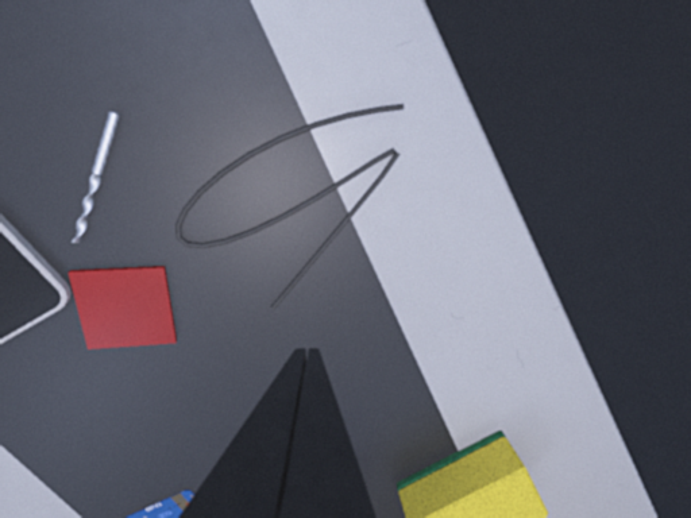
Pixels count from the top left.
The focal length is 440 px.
1. Determine the distance from the sponge at pixel (474, 484) to the tile at pixel (124, 306).
It's about 25.6cm.
2. What's the range from the camera to the surface at (394, 107)?
Looks like 22.4cm.
3. Quick one: depth of the surface at (599, 6)?
111.7cm, roughly.
4. Along the viewing direction, how far away is the tile at pixel (124, 306)?
Approximately 24.4cm.
5. distance from the surface at (585, 192) to the surface at (599, 6)?
Roughly 49.3cm.
6. The surface at (423, 124) vs the sponge at pixel (474, 484): is the first one nearer the camera? Reply YES or NO.
YES.
7. I want to know how far the surface at (423, 124) is from the surface at (622, 184).
roughly 136.0cm
8. Estimate how far from the lens the surface at (622, 184) is.
132.2cm or so.
